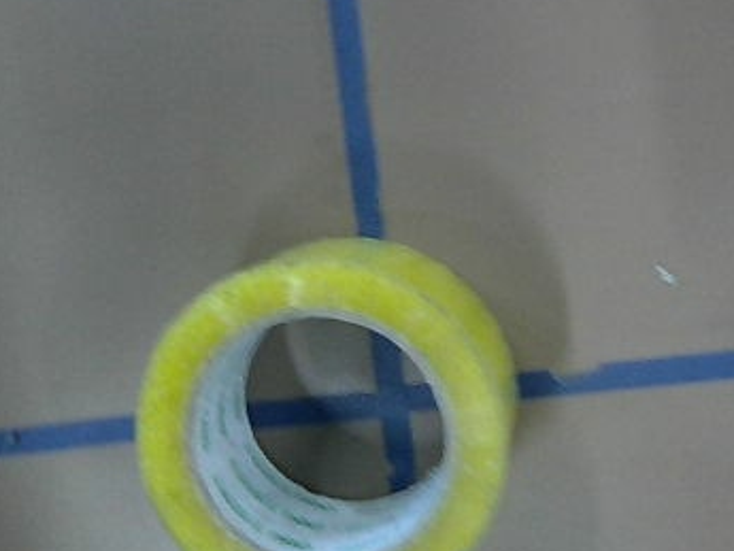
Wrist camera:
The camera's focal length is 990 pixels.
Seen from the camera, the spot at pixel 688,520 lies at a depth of 32.9 cm.
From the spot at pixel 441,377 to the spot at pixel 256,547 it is 8.1 cm.
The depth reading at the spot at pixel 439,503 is 29.4 cm.
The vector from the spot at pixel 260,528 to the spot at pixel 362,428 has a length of 5.0 cm.
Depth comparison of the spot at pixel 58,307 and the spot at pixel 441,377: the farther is the spot at pixel 58,307.
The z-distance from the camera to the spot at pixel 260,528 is 31.8 cm.
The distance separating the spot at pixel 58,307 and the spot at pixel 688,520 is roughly 22.9 cm.
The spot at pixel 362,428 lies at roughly 34.6 cm from the camera.
